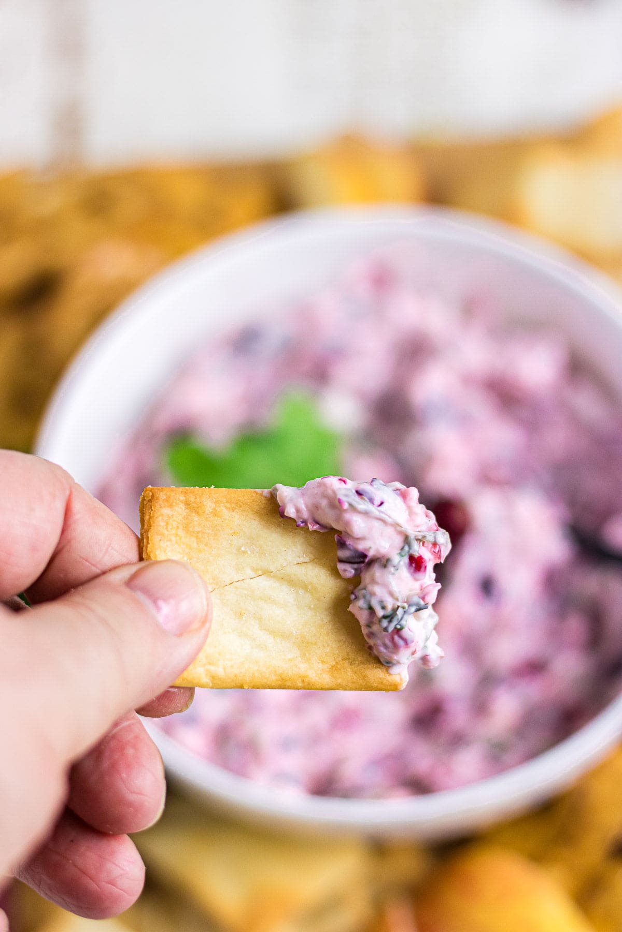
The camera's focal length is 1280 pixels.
<question>Between the pink dip swirl near (380, 559) and the green herb leaf near (261, 452), how far is it?</question>
<answer>12.2cm</answer>
<question>Roughly how much farther back than the pink dip swirl near (380, 559) is the green herb leaf near (261, 452)?</question>
<answer>11.7cm</answer>
<question>how far away is the pita cracker near (262, 593) from the camera in this shot</question>
<answer>24.1cm</answer>
<question>Of pixel (377, 545) and pixel (281, 236), which has the smaller depth?</question>
<answer>Pixel (377, 545)</answer>
<question>i need the depth for pixel (493, 402)</question>
<answer>36.7cm</answer>
<question>Compute the depth of pixel (562, 721) in camera coordinates.</question>
<answer>33.2cm</answer>
<question>Measure how far the pita cracker near (262, 593) and pixel (562, 721) are from each other.</question>
<answer>12.5cm</answer>
